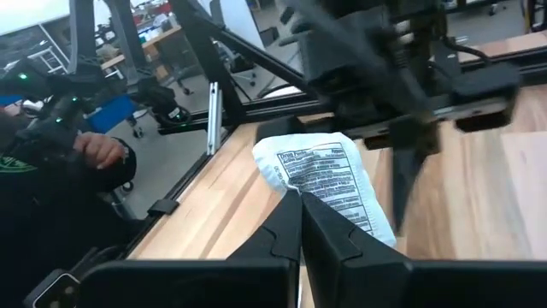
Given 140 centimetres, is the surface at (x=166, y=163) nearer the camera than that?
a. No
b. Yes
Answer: a
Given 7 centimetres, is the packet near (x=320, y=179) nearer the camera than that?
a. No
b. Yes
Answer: a
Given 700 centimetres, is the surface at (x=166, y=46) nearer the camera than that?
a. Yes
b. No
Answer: a
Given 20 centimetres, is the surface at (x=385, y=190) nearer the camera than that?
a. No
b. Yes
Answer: a
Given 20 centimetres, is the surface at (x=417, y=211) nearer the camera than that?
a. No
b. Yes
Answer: a
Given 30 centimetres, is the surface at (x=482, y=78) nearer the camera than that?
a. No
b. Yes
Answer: b
